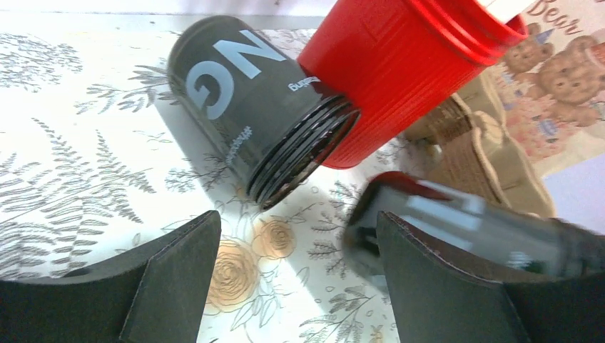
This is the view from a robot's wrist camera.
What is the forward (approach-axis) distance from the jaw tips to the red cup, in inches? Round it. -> 3 inches
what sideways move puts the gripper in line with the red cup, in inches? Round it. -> Right 2 inches
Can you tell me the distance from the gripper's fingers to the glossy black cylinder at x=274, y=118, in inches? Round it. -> 2 inches
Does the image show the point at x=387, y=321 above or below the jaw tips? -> Below
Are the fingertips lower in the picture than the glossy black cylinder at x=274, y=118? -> Yes
